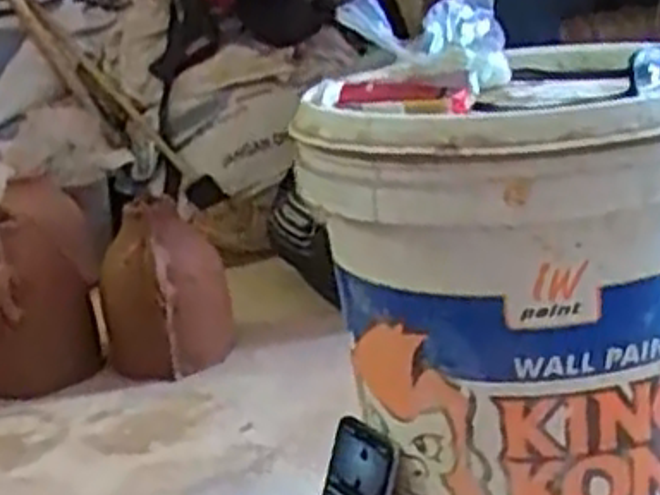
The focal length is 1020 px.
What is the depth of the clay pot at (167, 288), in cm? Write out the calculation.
Edges: (166, 196), (166, 379)
Real size ≈ 21.6 cm
Size in pixels = 379 - 196 = 183 px
Depth = focal length × real size / size in pixels = 1020 × 21.6 / 183 = 120.4 cm
